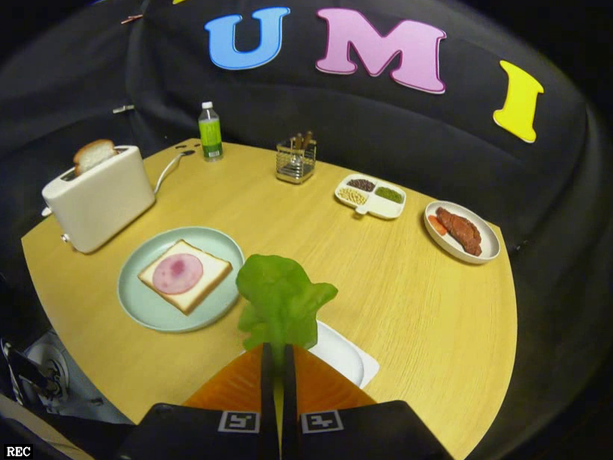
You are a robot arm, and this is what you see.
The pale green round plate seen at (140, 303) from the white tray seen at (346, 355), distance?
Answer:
Around 0.291 metres, point to point.
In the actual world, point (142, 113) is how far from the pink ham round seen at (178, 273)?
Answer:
Straight line: 1.078 metres.
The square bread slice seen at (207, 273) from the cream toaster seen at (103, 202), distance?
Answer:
About 0.279 metres, straight-line.
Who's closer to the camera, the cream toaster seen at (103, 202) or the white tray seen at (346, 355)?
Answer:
That would be the white tray.
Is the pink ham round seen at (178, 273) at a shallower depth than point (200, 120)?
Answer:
Yes.
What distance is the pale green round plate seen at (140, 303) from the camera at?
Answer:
Depth: 0.275 metres.
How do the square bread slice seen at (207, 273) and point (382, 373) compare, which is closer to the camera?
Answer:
It looks like point (382, 373) is nearer.
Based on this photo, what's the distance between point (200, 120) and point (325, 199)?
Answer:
Just about 0.456 metres.
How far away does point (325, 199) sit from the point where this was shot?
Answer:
0.560 metres.
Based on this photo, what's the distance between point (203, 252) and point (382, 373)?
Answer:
Roughly 0.326 metres.
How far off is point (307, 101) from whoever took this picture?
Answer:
Estimated at 0.638 metres.
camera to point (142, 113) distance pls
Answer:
Its depth is about 0.851 metres.
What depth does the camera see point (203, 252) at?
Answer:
Maybe 0.353 metres.
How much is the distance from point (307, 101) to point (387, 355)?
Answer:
It comes to 0.733 metres.
